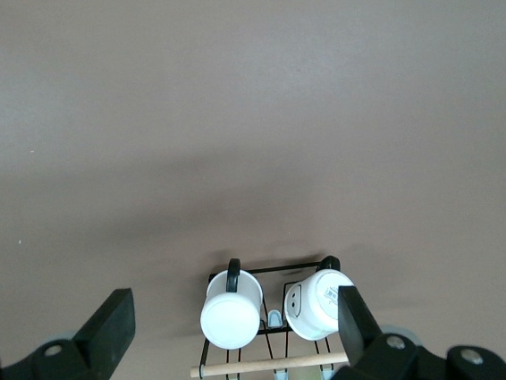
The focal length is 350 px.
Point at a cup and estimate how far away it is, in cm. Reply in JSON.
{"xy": [231, 317], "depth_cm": 50.4}
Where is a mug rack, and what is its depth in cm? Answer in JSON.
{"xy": [327, 359], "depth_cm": 51.8}
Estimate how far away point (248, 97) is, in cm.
58.4
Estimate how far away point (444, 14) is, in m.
0.559
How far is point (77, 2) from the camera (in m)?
0.552
